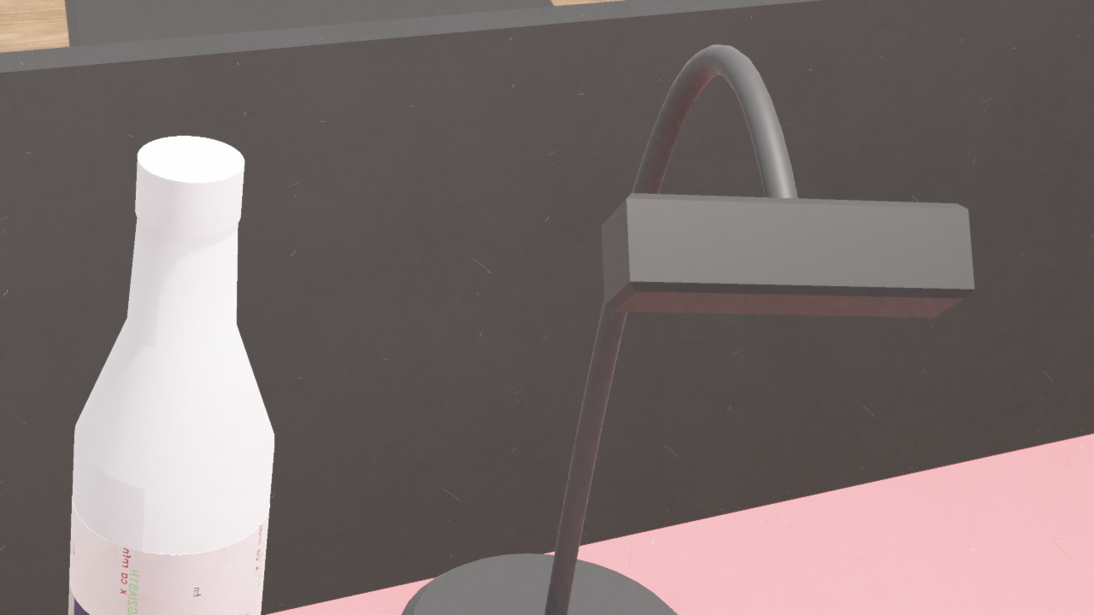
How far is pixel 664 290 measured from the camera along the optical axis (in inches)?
21.63

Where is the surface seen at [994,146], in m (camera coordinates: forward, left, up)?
(1.247, -0.249, 0.090)

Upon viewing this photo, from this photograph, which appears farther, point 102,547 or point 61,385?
point 61,385

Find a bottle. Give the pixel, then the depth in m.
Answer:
[175, 412], 0.652 m

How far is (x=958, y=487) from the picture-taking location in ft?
3.201

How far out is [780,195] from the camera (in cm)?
57.1

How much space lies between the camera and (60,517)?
3.465 ft

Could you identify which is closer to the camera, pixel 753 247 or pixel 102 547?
pixel 753 247

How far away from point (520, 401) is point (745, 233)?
0.616 meters

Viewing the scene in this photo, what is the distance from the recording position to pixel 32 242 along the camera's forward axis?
3.206 feet

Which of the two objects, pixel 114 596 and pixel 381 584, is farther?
pixel 381 584

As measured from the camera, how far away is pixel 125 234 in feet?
3.275

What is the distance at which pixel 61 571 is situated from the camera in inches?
42.20

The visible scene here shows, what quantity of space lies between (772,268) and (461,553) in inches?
26.18

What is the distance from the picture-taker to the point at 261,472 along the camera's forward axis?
2.211 feet

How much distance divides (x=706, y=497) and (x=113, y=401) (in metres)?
0.656

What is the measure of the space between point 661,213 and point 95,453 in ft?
0.674

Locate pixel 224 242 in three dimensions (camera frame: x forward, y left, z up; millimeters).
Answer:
(640, 92, 19)
